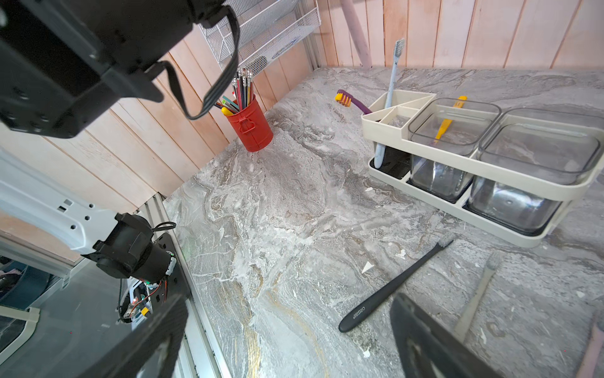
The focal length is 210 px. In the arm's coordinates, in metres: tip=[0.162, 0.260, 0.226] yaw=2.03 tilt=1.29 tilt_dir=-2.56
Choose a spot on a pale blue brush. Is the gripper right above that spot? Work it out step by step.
Pale blue brush: pixel (389, 98)
Where the gripper would land: (365, 374)
Gap right in the image ≈ 0.126 m
Gap up in the image ≈ 0.286 m
Image right, in the arm's axes = (cos(yaw), sin(yaw)) = (cos(2.03), sin(2.03)) = (-0.443, 0.896)
Image up, in the arm's axes = (-sin(yaw), cos(yaw)) = (-0.896, -0.443)
Move = gap right × image right + gap up × image up = 0.126 × (-0.443, 0.896) + 0.286 × (-0.896, -0.443) = (-0.312, -0.014) m
Goal = tip + move = (0.162, 0.260) + (-0.312, -0.014) = (-0.150, 0.246) m
Distance to move = √((-0.312)² + (-0.014)²) = 0.312 m
Lined up (within 0.02 m)? 0.312 ≥ 0.02, so no
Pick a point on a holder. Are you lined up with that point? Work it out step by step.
Holder: pixel (367, 125)
Where the gripper would land: (365, 374)
Gap right in the image ≈ 0.085 m
Gap up in the image ≈ 0.259 m
Image right, in the arm's axes = (cos(yaw), sin(yaw)) = (cos(2.03), sin(2.03)) = (-0.443, 0.896)
Image up, in the arm's axes = (-sin(yaw), cos(yaw)) = (-0.896, -0.443)
Move = gap right × image right + gap up × image up = 0.085 × (-0.443, 0.896) + 0.259 × (-0.896, -0.443) = (-0.270, -0.039) m
Goal = tip + move = (0.162, 0.260) + (-0.270, -0.039) = (-0.108, 0.221) m
Distance to move = √((-0.270)² + (-0.039)²) = 0.273 m
Lined up (within 0.02 m)? 0.273 ≥ 0.02, so no
